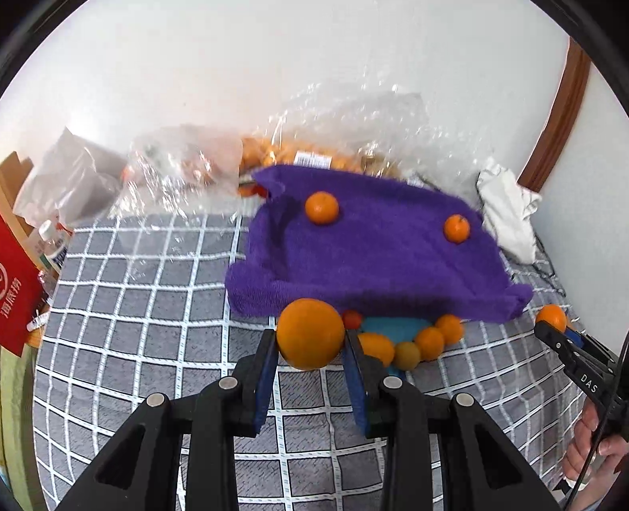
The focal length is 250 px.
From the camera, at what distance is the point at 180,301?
0.696 ft

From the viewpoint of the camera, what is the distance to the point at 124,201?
0.239 m

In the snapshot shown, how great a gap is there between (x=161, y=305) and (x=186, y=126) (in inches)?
10.19

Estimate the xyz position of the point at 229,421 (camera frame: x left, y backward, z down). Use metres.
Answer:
(0.026, -0.060, 0.051)

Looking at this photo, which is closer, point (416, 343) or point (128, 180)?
point (416, 343)

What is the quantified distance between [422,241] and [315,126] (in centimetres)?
25.4

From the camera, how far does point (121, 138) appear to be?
35.5 centimetres

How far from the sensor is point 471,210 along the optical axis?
360 millimetres

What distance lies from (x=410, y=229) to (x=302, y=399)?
0.878 ft

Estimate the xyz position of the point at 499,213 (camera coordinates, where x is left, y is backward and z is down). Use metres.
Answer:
(-0.349, -0.362, -0.087)

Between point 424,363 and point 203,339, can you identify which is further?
point 424,363

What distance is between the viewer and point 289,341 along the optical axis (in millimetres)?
102

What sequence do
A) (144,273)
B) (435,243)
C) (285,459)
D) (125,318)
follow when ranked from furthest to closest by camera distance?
(435,243) > (144,273) > (125,318) > (285,459)

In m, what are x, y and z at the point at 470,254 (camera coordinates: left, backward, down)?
(-0.243, -0.326, -0.006)

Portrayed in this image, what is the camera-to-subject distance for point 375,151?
1.326 ft

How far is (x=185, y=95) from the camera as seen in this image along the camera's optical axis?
1.099 feet

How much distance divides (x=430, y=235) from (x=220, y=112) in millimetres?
420

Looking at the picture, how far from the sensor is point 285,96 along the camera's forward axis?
37.4 centimetres

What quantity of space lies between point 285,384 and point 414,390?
0.457ft

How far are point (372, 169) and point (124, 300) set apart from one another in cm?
40.4

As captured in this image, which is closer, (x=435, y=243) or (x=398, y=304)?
(x=398, y=304)

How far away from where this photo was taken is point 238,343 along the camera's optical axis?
0.635 feet

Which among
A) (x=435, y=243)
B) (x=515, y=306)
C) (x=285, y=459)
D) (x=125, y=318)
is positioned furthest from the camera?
(x=435, y=243)
